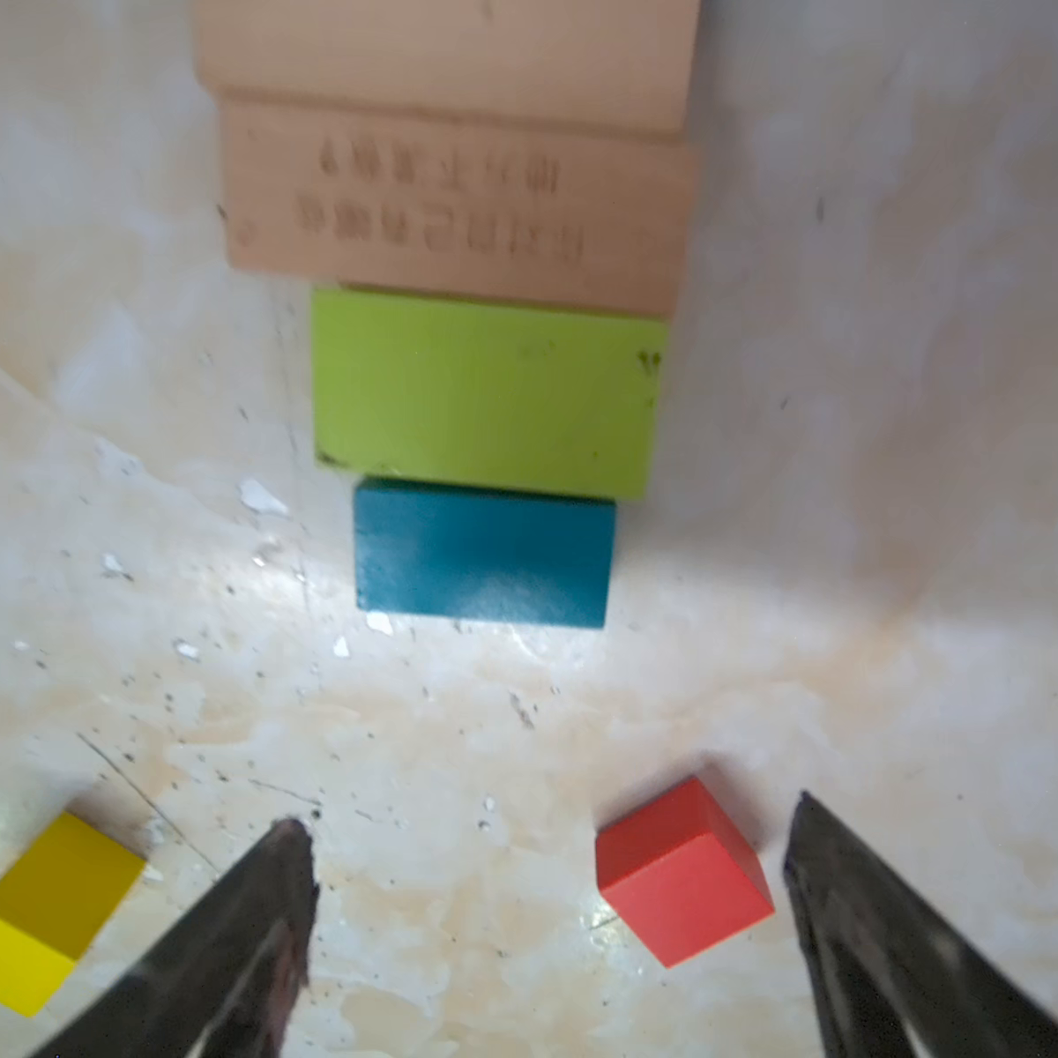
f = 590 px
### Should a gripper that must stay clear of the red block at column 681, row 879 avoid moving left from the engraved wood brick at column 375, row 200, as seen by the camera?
No.

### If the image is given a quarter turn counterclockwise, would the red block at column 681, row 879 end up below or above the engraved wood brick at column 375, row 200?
Above.

